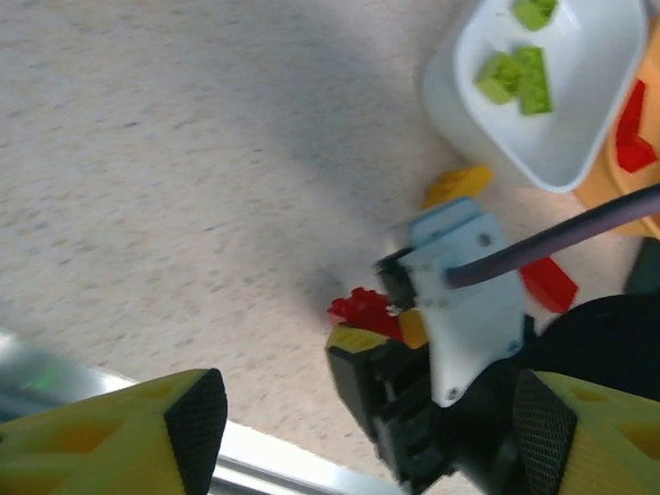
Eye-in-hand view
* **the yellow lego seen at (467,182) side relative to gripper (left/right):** right
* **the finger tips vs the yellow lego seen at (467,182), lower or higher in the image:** lower
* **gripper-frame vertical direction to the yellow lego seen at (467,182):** down
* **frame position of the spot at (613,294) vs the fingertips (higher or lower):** higher
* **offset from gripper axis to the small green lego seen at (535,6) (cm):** right 15; up 7
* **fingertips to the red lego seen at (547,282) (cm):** 36
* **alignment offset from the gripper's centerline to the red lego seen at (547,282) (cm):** right 16; down 16
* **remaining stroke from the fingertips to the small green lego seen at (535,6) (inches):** 16
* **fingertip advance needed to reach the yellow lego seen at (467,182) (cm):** 26
